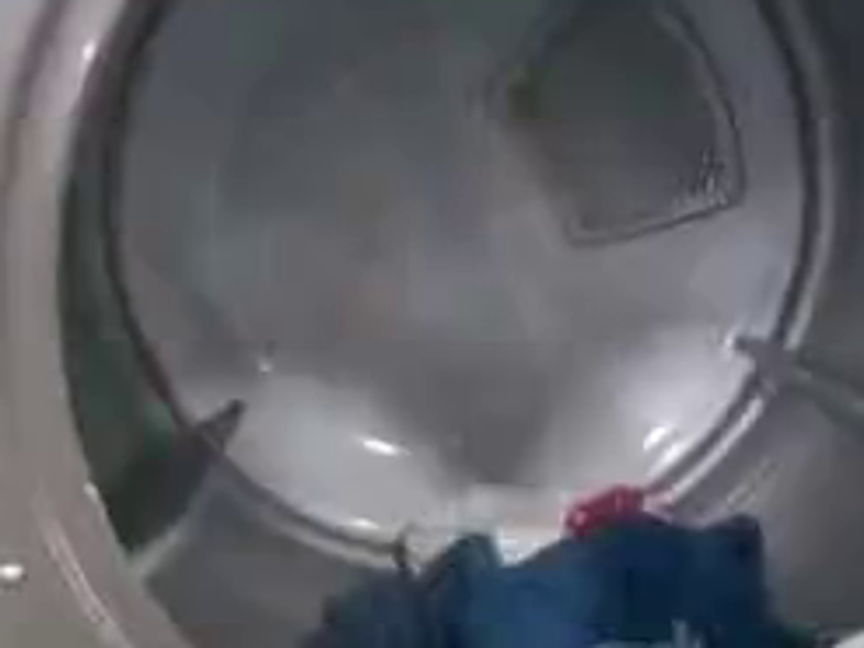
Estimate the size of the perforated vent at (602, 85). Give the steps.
Physical size ≈ 2.8 cm
Edges: (556, 3), (678, 219)
Size in pixels = √((678 − 556)² + (219 − 3)²) = 248 px
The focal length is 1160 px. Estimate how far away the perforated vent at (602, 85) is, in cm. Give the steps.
Distance = focal length × physical size / size in pixels = 1160 × 2.8 / 248 = 13.1 cm
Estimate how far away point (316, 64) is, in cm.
13.2
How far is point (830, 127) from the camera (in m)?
0.12
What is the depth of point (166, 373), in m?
0.14
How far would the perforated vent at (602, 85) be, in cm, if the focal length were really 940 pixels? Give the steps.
Distance = focal length × physical size / size in pixels = 940 × 2.8 / 248 = 10.6 cm
